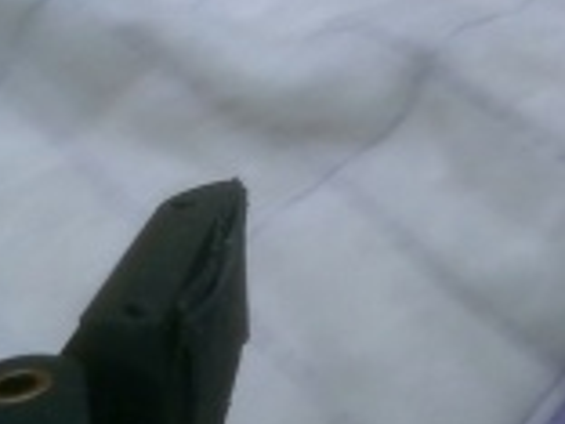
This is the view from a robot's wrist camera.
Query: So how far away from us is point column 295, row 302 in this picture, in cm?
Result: Estimated at 20.0 centimeters.
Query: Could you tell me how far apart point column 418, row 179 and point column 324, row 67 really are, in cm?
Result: Roughly 4.9 centimeters.
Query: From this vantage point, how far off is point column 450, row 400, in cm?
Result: Its depth is about 18.1 centimeters.
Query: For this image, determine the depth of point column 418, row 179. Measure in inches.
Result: About 8.3 inches.
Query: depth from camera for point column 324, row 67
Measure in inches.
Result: Looks like 9.3 inches.
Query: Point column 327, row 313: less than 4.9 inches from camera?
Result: nope
